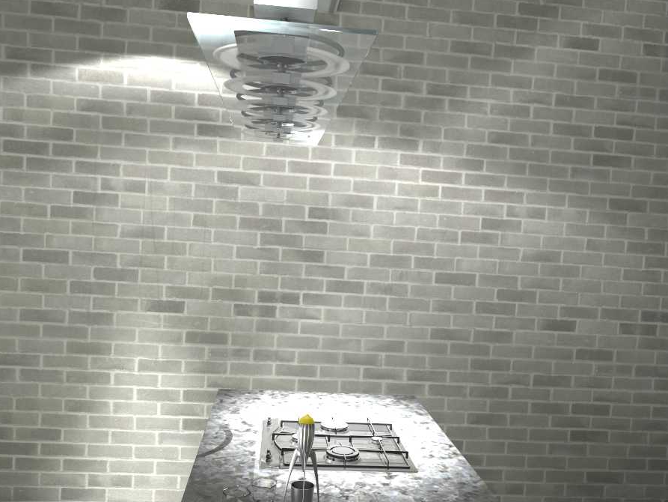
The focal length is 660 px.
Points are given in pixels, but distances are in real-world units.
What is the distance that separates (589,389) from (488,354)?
0.71m

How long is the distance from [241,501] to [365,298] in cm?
243

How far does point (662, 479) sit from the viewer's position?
168 inches

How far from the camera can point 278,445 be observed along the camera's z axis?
2.22 metres

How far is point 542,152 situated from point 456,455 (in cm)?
242

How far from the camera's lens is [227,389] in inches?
117

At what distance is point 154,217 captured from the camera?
3907 millimetres

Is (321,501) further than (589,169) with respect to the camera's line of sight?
No

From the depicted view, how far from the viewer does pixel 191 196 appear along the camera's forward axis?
3921mm

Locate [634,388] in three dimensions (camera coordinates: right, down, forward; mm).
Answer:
(1932, 882, 4223)

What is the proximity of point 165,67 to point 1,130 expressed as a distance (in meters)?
0.99

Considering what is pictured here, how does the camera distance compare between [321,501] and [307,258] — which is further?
[307,258]

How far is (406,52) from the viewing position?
13.1ft

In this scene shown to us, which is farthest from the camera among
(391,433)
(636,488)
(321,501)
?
(636,488)

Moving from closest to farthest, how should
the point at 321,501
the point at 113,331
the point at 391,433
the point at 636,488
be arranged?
the point at 321,501
the point at 391,433
the point at 113,331
the point at 636,488

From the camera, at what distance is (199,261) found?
394 cm

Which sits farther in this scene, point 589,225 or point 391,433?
point 589,225

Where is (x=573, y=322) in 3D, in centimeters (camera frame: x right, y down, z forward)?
(151, 45, 417)

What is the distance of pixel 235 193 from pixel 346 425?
1897mm

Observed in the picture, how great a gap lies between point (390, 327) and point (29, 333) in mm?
2121

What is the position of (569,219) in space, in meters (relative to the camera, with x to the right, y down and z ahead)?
(1.47, -0.19, 4.14)

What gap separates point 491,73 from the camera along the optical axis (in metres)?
4.05

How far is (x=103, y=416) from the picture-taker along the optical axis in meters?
3.93
